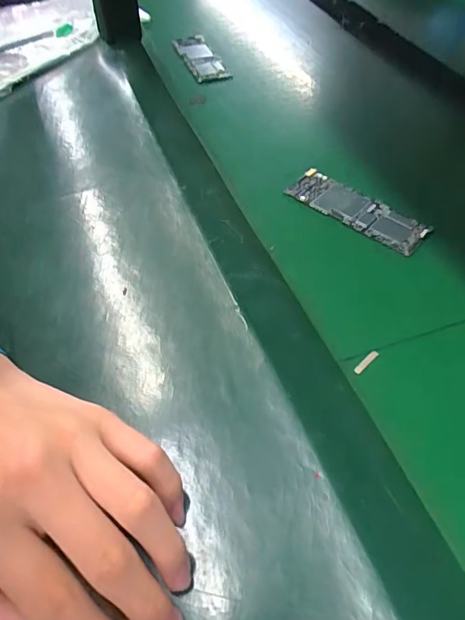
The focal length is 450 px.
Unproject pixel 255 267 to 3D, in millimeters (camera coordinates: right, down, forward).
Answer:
(17, -32, 333)

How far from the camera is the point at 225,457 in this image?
0.25 m

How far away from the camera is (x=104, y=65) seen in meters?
0.50

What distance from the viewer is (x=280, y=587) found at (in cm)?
21.0

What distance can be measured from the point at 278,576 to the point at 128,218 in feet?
0.98

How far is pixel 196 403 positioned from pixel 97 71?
1.366ft

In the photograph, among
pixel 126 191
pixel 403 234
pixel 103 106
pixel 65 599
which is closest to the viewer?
pixel 65 599

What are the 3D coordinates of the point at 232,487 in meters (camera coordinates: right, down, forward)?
(0.000, 0.095, 0.237)

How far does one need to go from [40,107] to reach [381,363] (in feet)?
1.46

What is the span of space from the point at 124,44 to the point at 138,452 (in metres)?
0.52

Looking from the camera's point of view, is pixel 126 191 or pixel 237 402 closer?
pixel 237 402

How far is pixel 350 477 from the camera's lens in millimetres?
232

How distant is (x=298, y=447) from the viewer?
0.24 meters

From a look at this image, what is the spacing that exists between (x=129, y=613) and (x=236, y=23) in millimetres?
1230

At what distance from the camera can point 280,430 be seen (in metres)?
0.25

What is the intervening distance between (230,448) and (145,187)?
0.831 ft

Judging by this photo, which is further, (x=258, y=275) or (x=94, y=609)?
(x=258, y=275)

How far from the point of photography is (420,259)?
0.36m

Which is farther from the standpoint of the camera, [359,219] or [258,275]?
[359,219]

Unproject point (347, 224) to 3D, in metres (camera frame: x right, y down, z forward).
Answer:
(0.098, -0.072, 0.378)

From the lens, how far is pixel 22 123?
0.48 meters

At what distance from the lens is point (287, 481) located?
23.2cm

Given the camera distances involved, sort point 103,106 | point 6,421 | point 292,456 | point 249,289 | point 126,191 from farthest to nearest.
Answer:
point 103,106 > point 126,191 > point 249,289 > point 292,456 > point 6,421
